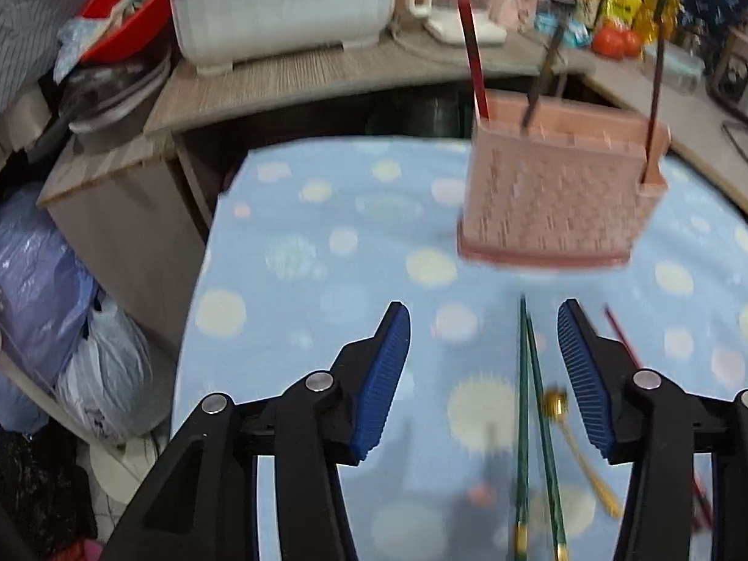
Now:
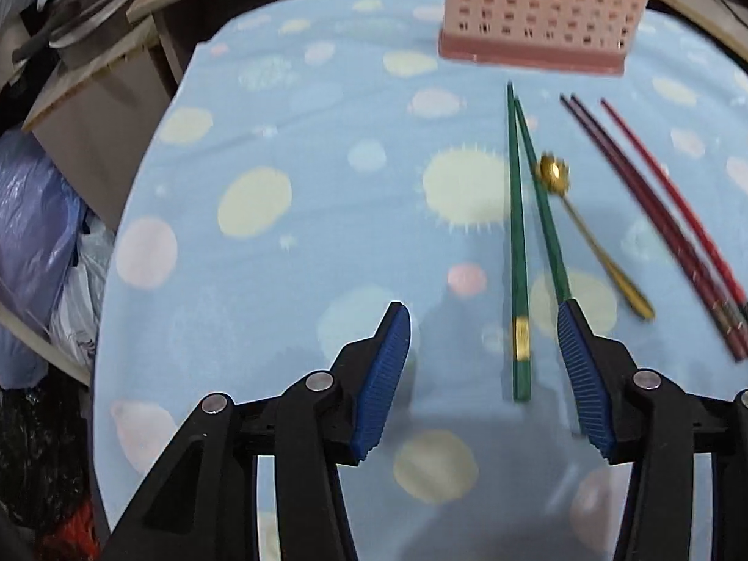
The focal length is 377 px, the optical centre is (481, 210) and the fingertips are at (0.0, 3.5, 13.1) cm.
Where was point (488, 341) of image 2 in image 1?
[496, 537]
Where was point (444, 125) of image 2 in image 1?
[464, 349]
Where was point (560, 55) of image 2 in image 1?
[571, 260]
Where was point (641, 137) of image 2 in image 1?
[636, 346]
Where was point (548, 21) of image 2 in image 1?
[563, 232]
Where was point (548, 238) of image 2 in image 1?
[547, 459]
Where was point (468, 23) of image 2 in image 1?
[488, 233]
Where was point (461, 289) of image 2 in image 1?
[477, 500]
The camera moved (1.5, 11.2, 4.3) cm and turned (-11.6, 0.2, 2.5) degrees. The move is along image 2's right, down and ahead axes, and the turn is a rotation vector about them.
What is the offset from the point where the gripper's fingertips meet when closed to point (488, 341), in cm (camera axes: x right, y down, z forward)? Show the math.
In image 1: (496, 537)
Lens distortion: too large to triangulate
Depth ≈ 17.1 cm
Right of the camera ≈ 0.3 cm
Down from the camera ≈ 6.2 cm
From the fingertips = (right, down, depth) − fingertips = (0.3, 6.2, 17.1) − (0.0, 3.5, 13.1) = (0.3, 2.7, 4.0) cm
Between the fingers? no
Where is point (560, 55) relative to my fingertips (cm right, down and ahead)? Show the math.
In image 1: (571, 260)
Lens distortion: too large to triangulate
Depth ≈ 31.9 cm
Right of the camera ≈ 7.2 cm
Down from the camera ≈ -14.1 cm
From the fingertips = (right, down, depth) − fingertips = (7.2, -14.1, 31.9) − (0.0, 3.5, 13.1) = (7.2, -17.6, 18.8) cm
Between the fingers? no
